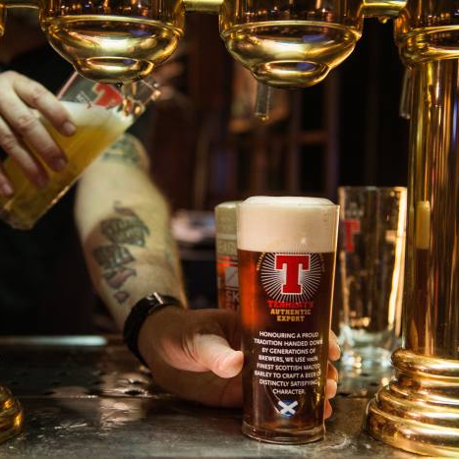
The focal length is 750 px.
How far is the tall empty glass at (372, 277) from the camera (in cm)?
118.5
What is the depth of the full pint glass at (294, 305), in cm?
70.5
